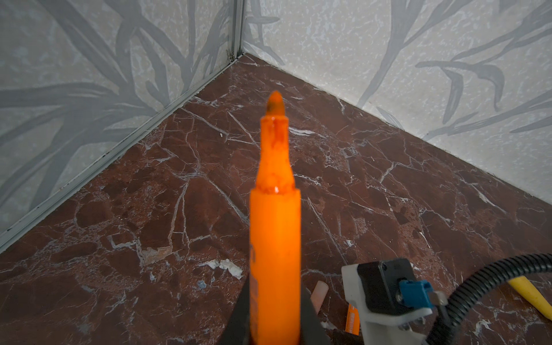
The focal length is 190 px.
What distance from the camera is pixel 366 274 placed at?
145 millimetres

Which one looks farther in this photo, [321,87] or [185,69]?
[321,87]

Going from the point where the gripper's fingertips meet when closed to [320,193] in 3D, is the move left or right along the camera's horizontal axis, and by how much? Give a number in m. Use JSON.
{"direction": "right", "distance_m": 0.081}

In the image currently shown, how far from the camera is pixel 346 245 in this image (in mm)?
304

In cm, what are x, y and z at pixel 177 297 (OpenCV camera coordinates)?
(-11.1, 13.4, 22.0)

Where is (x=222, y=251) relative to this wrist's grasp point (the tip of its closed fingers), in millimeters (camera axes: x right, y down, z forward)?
(-68, 48, 162)

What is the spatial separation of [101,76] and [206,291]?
0.320 metres

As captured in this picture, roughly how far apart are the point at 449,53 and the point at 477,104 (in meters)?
0.142

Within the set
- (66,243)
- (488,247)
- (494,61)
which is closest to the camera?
(66,243)

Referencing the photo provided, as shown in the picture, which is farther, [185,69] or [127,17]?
[185,69]

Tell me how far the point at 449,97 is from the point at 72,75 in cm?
72.4

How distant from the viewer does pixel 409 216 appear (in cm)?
36.5

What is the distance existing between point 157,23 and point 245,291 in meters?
0.423

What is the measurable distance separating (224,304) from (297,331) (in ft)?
0.672

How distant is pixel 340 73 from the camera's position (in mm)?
525

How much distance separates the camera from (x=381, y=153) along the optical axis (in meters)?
0.445

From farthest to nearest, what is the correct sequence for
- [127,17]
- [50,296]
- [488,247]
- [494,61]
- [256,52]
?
[256,52] → [494,61] → [488,247] → [127,17] → [50,296]

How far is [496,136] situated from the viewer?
0.486 metres

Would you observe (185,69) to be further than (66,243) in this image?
Yes

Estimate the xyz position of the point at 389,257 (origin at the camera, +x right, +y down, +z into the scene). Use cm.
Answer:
(18.3, 12.9, 31.0)

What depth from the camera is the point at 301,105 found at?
1.539 ft

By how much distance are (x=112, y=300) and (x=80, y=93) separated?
258 millimetres

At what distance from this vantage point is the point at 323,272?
0.897ft

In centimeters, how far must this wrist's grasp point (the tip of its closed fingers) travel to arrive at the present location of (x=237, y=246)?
18.3

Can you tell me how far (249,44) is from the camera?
1.829 feet

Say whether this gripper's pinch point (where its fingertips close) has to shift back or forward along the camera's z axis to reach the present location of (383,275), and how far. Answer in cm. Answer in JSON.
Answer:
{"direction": "forward", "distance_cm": 4.3}

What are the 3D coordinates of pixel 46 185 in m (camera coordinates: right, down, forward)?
(-0.323, 0.019, 0.274)
